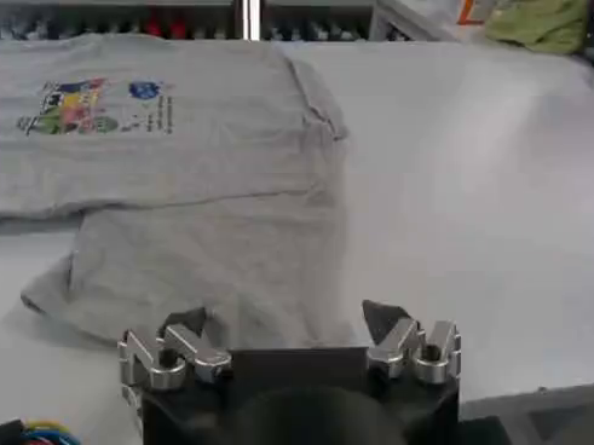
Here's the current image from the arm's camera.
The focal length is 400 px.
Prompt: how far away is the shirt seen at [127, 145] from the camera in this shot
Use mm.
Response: Roughly 363 millimetres.

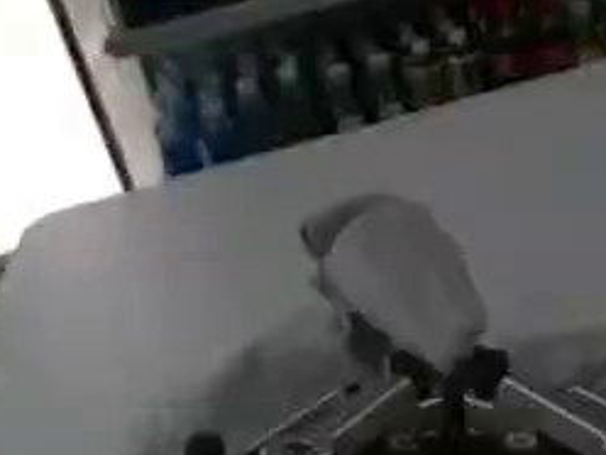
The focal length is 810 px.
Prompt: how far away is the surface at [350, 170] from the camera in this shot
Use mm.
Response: Roughly 531 millimetres.

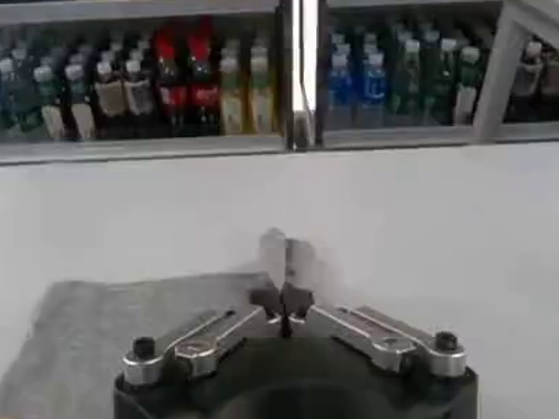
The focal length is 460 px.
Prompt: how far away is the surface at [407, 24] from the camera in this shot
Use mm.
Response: Roughly 1030 millimetres.

